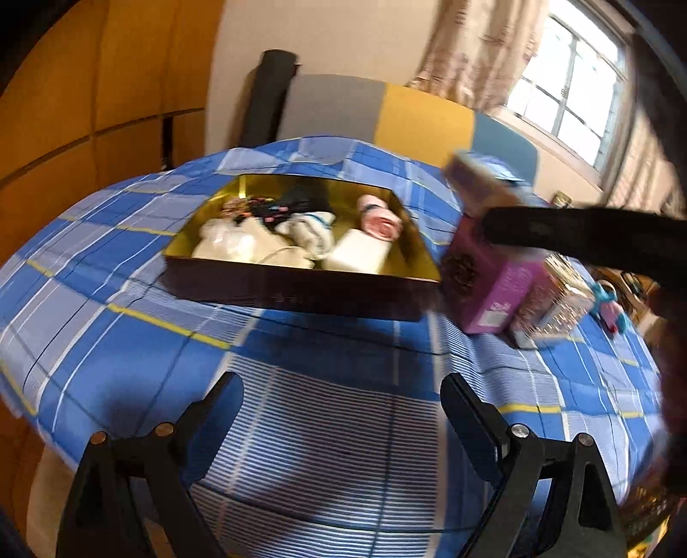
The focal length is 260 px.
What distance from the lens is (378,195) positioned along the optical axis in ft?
1.462

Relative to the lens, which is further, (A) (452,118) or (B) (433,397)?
(A) (452,118)

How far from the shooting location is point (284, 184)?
0.431 meters

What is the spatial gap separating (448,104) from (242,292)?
1108mm

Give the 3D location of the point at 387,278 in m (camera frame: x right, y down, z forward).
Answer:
(0.041, -0.018, 0.229)

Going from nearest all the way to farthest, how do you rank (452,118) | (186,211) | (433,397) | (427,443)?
(427,443), (433,397), (186,211), (452,118)

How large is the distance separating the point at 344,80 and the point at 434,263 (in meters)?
0.987

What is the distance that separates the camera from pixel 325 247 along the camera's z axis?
0.967 ft

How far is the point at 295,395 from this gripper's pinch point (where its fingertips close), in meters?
0.072

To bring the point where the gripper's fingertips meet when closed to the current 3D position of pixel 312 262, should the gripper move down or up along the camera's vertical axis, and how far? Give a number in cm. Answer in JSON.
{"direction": "up", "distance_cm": 7.7}

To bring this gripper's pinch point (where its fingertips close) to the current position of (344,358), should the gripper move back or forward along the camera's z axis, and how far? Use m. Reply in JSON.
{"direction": "forward", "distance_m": 0.088}

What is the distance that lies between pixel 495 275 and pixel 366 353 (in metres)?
0.143

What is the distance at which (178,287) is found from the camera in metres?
0.231

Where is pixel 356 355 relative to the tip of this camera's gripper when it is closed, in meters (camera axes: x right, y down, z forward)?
(0.013, 0.013, 0.091)

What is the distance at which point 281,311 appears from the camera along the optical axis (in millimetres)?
250

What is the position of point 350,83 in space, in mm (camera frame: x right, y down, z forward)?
(39, -856, 784)

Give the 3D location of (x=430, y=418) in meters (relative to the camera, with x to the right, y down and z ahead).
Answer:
(0.070, 0.092, 0.182)

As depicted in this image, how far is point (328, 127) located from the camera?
0.865 meters

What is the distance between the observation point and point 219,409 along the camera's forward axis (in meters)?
0.084

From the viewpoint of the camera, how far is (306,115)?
2.783 ft

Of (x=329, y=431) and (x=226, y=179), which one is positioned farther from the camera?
(x=226, y=179)

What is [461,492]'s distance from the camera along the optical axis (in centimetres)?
13.5

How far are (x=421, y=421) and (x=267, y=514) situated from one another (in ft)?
0.422

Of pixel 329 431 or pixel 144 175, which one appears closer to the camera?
pixel 329 431

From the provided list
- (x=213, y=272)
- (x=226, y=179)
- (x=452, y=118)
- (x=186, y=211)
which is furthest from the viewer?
(x=452, y=118)

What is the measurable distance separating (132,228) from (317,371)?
39.4cm

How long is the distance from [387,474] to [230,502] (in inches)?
4.03
